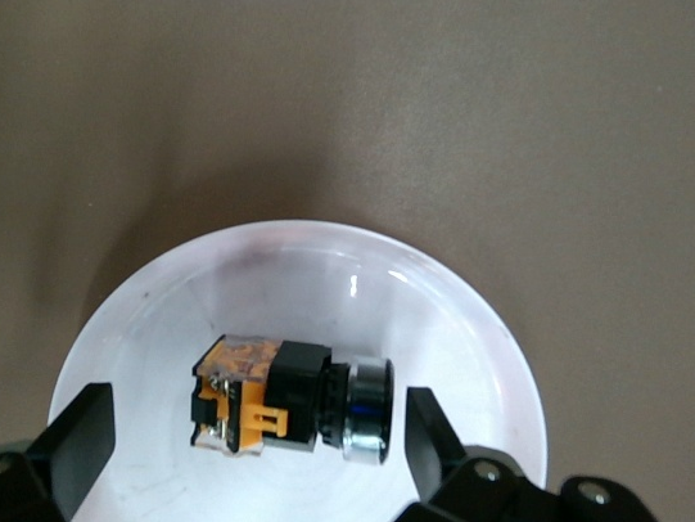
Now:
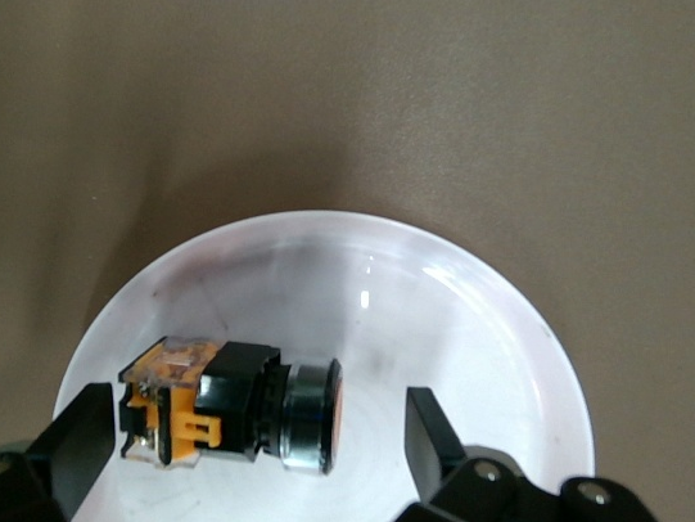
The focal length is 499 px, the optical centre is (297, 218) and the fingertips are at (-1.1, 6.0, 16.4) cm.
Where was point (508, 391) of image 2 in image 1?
[472, 387]
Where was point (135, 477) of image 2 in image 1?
[127, 465]
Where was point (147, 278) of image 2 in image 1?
[143, 278]
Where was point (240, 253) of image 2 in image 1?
[229, 257]
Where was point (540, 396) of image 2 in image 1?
[501, 393]
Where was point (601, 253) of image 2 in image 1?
[558, 261]
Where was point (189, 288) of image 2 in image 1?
[180, 289]
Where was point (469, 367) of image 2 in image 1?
[437, 364]
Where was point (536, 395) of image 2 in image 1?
[497, 392]
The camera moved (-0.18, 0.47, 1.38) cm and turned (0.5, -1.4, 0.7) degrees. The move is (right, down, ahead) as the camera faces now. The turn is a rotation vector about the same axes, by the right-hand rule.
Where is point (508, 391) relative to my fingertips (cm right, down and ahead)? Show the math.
Same point in image 1: (472, 387)
Lens distortion: small
With the camera's turn undone = (472, 387) rotated by (-0.5, 1.4, -0.7) degrees = (488, 391)
Disparity in x = 488 − 508 = -20 px
Pixels from centre = 488 − 297 = 191 px
Depth = (focal length × move right − pixels from centre × move ahead) / disparity = (499 × (-0.18) − 191 × 1.38) / (-20) = (-89.82 − 263.58) / (-20) = -353.4 / (-20) = 17.7 cm
Right of the camera = (x − centre x) × depth / focal length = (508 − 297) × 17.7 / 499 = 7.5 cm
Down from the camera = (y − centre y) × depth / focal length = (391 − 218) × 17.7 / 499 = 6.1 cm
Offset = (right, down, depth) − fingertips = (7.5, 6.1, 17.7) − (-1.1, 6.0, 16.4) = (8.6, 0.1, 1.3) cm
Is that point where the fingertips would close? no
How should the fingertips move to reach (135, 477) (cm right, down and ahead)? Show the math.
Same point in image 1: (127, 465)
Lens distortion: small
With the camera's turn undone = (127, 465) rotated by (-0.5, 1.4, -0.7) degrees = (143, 470)
Disparity in x = 143 − 135 = 8 px, too small to triangulate
Depth by eye ≈ 18.5 cm
Right of the camera = (x − centre x) × depth / focal length = (135 − 297) × 18.5 / 499 = -6.0 cm
Down from the camera = (y − centre y) × depth / focal length = (477 − 218) × 18.5 / 499 = 9.6 cm
Offset = (right, down, depth) − fingertips = (-6.0, 9.6, 18.5) − (-1.1, 6.0, 16.4) = (-4.9, 3.6, 2.1) cm
Is that point where the fingertips would close? no
